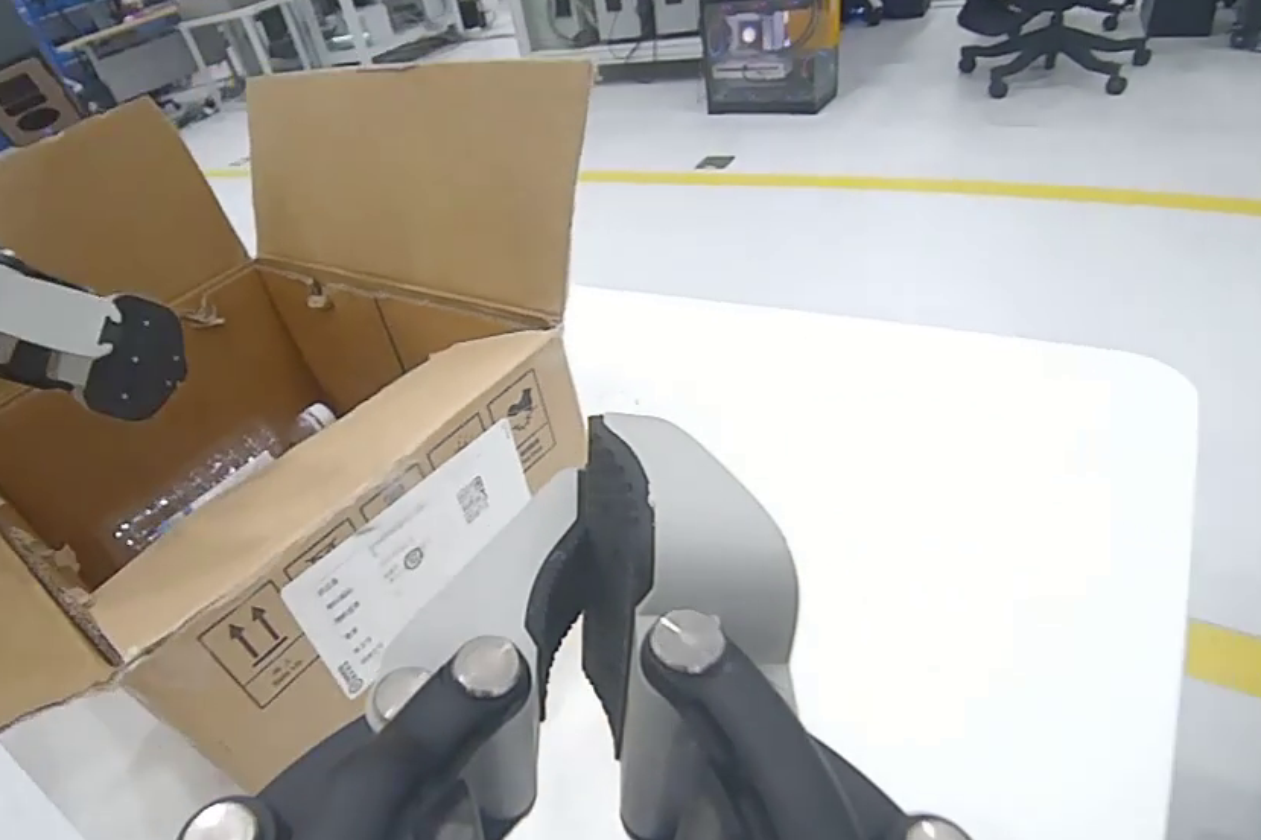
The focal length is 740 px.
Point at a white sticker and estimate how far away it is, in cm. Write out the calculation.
Position in the image: (356, 600)
Endpoints: (314, 645), (527, 481)
Span in pixels = √((527 − 314)² + (645 − 481)²) = 269 px
Actual span ≈ 12.2 cm
Distance = focal length × actual span ÷ span in pixels = 740 × 12.2 ÷ 269 = 33.6 cm
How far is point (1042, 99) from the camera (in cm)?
242.1
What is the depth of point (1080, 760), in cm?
31.3
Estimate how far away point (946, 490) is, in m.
0.441
